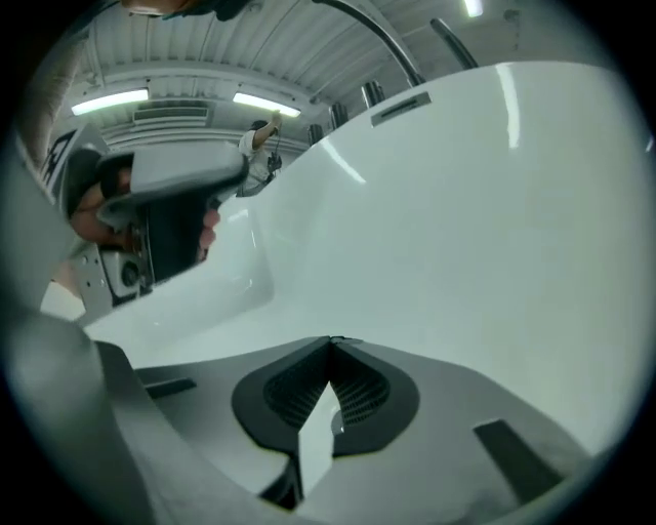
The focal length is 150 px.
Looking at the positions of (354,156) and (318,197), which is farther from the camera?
(318,197)

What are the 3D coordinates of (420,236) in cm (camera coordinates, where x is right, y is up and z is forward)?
(13.4, 3.4, 20.4)

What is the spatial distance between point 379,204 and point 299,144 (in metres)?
4.04

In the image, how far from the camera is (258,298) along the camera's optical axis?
52.3cm

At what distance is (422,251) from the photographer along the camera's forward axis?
0.20 meters

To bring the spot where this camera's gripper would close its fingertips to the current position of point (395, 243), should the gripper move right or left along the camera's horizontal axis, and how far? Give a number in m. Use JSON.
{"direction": "right", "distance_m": 0.113}

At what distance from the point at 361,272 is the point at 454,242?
0.17 m

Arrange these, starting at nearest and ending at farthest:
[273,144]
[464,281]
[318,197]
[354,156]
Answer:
[464,281] < [354,156] < [318,197] < [273,144]

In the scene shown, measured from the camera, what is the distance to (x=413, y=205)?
0.20 metres

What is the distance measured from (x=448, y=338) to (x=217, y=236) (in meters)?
0.75

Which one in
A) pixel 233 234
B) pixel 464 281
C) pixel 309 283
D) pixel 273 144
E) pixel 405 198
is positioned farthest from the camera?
pixel 273 144

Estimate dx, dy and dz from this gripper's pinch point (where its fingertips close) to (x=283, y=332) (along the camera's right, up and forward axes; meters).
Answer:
(-0.136, -0.177, 0.344)

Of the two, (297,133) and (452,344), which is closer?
(452,344)

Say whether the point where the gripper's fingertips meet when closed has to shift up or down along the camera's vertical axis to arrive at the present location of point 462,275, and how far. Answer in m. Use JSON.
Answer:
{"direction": "up", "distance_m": 0.033}

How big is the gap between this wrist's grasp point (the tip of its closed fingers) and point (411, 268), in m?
0.18

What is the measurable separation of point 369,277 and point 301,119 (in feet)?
12.84

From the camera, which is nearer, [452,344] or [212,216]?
[212,216]

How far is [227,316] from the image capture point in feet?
1.47

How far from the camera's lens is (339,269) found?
0.33 metres

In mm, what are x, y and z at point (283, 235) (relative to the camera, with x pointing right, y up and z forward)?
(-148, 81, 489)

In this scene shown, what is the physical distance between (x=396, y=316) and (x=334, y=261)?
0.547 ft

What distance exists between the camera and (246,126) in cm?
239.7

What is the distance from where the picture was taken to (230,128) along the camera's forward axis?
227.4 cm

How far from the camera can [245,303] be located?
0.50 meters

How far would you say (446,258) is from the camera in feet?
0.59

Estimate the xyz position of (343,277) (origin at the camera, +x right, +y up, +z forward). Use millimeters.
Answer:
(32, -37, 323)

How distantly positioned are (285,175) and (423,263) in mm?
461
